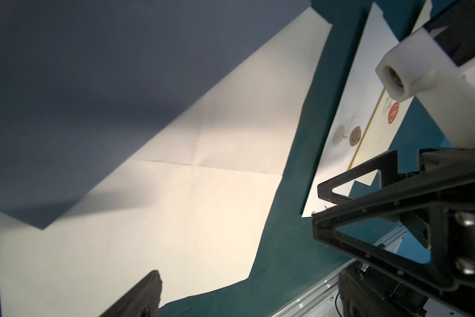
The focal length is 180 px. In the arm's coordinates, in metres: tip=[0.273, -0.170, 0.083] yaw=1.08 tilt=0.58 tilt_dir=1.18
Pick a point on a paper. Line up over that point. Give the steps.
Paper: at (173, 216)
Going straight down, the gripper lands at: (204, 203)
Gap right in the image ≈ -0.025 m
Gap up in the image ≈ -0.002 m
Image right, in the arm's axes = (cos(yaw), sin(yaw)) = (cos(1.08), sin(1.08)) = (0.471, 0.882)
Image up, in the arm's axes = (-sin(yaw), cos(yaw)) = (-0.882, 0.471)
Move = gap right × image right + gap up × image up = -0.025 × (0.471, 0.882) + (-0.002) × (-0.882, 0.471) = (-0.010, -0.023) m
Target = tip + move = (0.273, -0.170) + (-0.010, -0.023) = (0.263, -0.193) m
Length of the move = √((-0.010)² + (-0.023)²) = 0.025 m
Lined up already (within 0.02 m)? 0.025 ≥ 0.02, so no
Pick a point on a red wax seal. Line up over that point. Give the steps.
Red wax seal: at (393, 112)
Going straight down, the gripper lands at: (204, 203)
Gap right in the image ≈ 0.307 m
Gap up in the image ≈ 0.049 m
Image right, in the arm's axes = (cos(yaw), sin(yaw)) = (cos(1.08), sin(1.08)) = (0.471, 0.882)
Image up, in the arm's axes = (-sin(yaw), cos(yaw)) = (-0.882, 0.471)
Move = gap right × image right + gap up × image up = 0.307 × (0.471, 0.882) + 0.049 × (-0.882, 0.471) = (0.101, 0.294) m
Target = tip + move = (0.273, -0.170) + (0.101, 0.294) = (0.374, 0.124) m
Length of the move = √(0.101² + 0.294²) = 0.311 m
Lined up already (within 0.02 m)? 0.311 ≥ 0.02, so no
